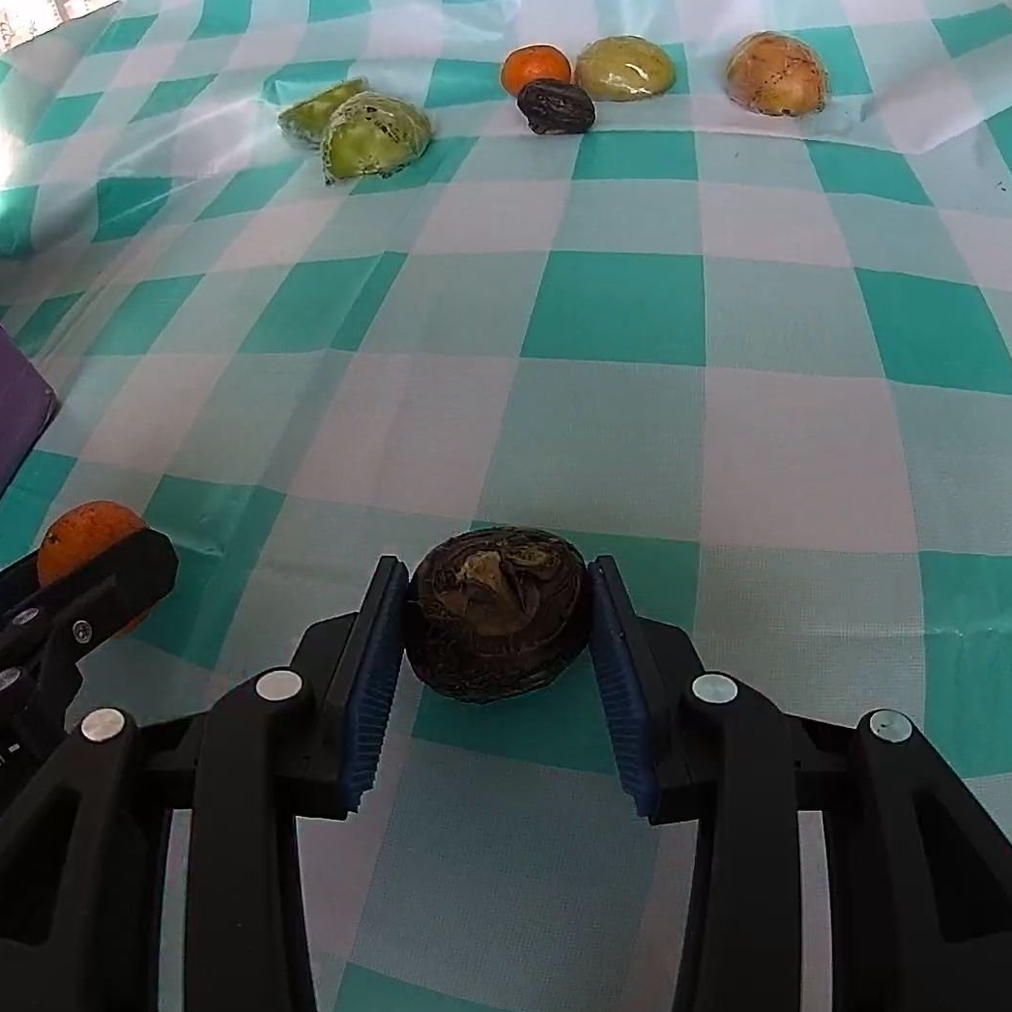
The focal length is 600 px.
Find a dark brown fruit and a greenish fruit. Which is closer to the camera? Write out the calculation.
Dark brown fruit: at (493, 618), depth: about 10.5 cm
Greenish fruit: at (375, 133), depth: about 27.1 cm
Comparison: 10.5 < 27.1
Closer: dark brown fruit
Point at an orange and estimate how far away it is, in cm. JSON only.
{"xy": [526, 64], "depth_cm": 29.8}
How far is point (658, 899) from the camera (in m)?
0.09
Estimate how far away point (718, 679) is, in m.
0.07
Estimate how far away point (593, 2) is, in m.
0.32
